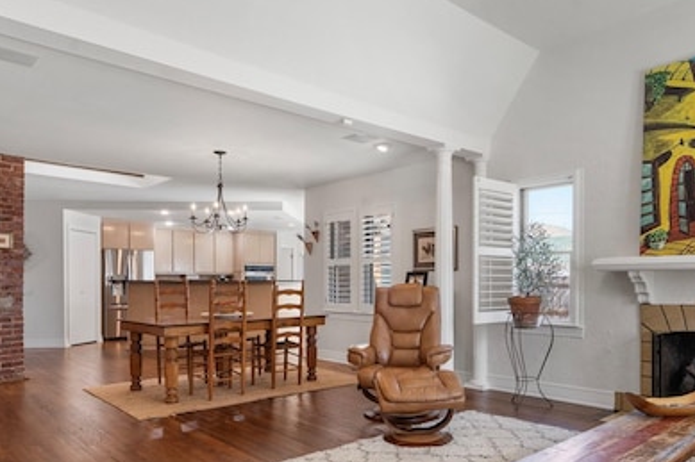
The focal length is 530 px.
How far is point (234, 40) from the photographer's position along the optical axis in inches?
143

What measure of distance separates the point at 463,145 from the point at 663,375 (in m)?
2.75

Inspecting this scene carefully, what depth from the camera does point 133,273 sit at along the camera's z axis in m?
10.6

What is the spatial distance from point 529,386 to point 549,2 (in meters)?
3.33

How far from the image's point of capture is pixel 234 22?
11.6 feet

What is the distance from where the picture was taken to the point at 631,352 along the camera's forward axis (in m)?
4.14

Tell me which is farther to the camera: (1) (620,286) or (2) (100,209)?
(2) (100,209)

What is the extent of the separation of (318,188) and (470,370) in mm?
3834

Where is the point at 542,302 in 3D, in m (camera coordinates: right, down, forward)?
(1.80, 0.66, 4.71)

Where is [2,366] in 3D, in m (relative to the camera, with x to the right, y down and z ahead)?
(-3.73, 1.51, 6.07)

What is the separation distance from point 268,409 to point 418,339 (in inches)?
57.2

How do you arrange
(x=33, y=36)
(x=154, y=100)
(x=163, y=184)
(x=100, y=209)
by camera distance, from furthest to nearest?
(x=100, y=209)
(x=163, y=184)
(x=154, y=100)
(x=33, y=36)

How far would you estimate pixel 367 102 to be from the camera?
4463 millimetres

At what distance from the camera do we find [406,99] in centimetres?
463

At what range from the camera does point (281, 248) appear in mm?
12353

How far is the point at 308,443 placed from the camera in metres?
3.57

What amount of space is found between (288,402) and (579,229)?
306 centimetres

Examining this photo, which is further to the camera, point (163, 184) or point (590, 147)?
point (163, 184)

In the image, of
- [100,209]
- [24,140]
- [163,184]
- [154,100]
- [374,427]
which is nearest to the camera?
[374,427]

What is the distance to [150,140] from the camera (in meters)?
5.83

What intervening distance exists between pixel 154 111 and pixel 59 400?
9.08ft

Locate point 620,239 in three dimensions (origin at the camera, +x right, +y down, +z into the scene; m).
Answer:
(2.30, 0.07, 4.27)

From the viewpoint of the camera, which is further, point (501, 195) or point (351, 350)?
point (501, 195)
